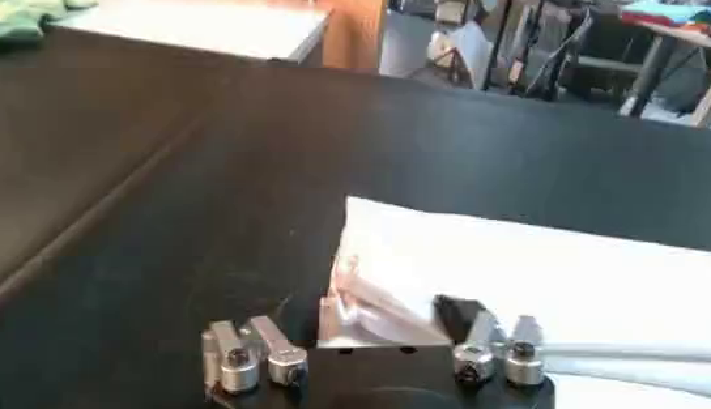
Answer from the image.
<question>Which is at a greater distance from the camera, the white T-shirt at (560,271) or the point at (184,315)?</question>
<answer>It's the white T-shirt at (560,271).</answer>
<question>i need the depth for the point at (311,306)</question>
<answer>It's roughly 9.4 inches from the lens.</answer>
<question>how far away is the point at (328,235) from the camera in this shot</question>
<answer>The point at (328,235) sits about 11.6 inches away.</answer>
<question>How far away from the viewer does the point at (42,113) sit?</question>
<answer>I'd estimate 15.9 inches.</answer>
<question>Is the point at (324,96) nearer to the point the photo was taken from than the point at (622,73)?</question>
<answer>Yes</answer>
